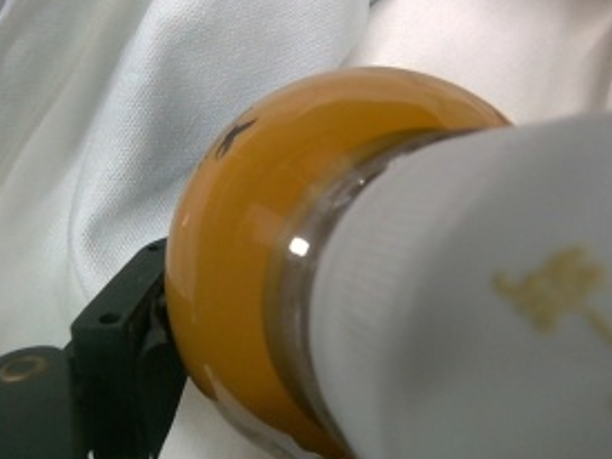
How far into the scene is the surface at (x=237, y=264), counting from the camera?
7.5 centimetres.

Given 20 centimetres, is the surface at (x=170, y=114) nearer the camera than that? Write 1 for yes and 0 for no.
1

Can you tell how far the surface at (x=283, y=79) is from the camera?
13.9 centimetres.

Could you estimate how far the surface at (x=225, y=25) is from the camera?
12.3 centimetres.

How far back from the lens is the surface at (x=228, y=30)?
12.4 centimetres.

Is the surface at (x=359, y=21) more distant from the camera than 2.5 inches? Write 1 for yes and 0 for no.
1

